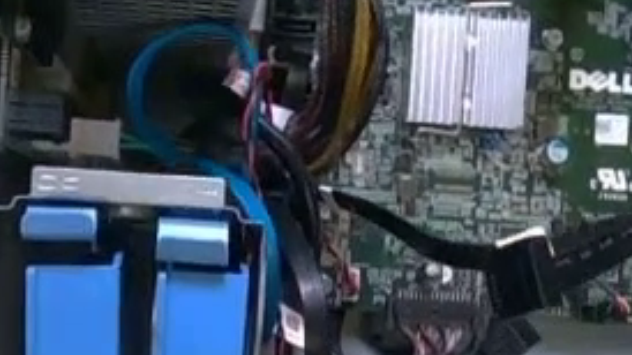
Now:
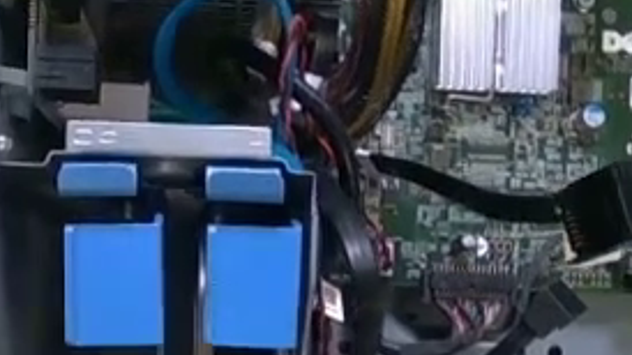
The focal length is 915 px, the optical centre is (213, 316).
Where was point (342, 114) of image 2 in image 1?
[305, 152]
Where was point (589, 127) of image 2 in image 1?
[553, 162]
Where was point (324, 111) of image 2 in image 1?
[286, 151]
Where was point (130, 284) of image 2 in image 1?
[87, 322]
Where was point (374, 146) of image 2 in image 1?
[344, 175]
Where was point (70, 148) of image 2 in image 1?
[34, 193]
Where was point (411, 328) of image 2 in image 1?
[377, 349]
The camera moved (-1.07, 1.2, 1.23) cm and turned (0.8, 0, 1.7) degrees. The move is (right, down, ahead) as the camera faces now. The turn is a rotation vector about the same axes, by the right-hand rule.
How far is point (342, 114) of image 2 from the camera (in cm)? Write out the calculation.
In image 1: (305, 152)
Lens distortion: small
Without the rotation = (305, 152) rotated by (-0.8, 0, -1.7) degrees = (300, 163)
Disparity in y = 163 - 114 = 49 px
Pixels from centre = 163 - 316 = -153 px
Depth = (focal length * move down - pixels from centre * move ahead) / disparity = (915 * 1.2 - (-153) * 1.23) / 49 = (1098 - (-188.19)) / 49 = 1286.19 / 49 = 26.2 cm
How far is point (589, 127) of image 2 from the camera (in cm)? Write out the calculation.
In image 1: (553, 162)
Lens distortion: small
Without the rotation = (553, 162) rotated by (-0.8, 0, -1.7) degrees = (548, 165)
Disparity in x = 548 - 589 = -41 px
Pixels from centre = 548 - 213 = 335 px
Depth = (focal length * move right - pixels from centre * move ahead) / disparity = (915 * (-1.07) - 335 * 1.23) / (-41) = (-979.05 - 412.05) / (-41) = -1391.1 / (-41) = 33.9 cm
